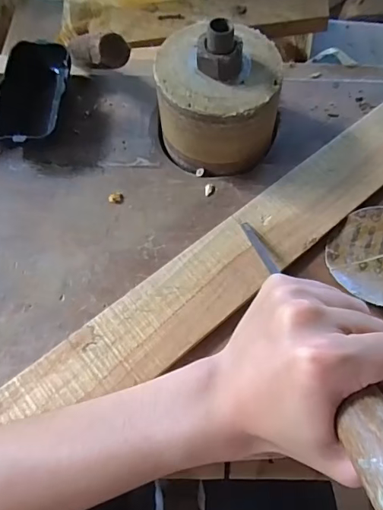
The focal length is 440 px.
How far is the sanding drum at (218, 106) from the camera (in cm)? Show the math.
Opposite edges: (218, 17), (218, 175)
Actual size ≈ 12.9 cm
Apparent size = 175 - 17 = 158 px
Depth = focal length × actual size / apparent size = 440 × 12.9 / 158 = 35.9 cm
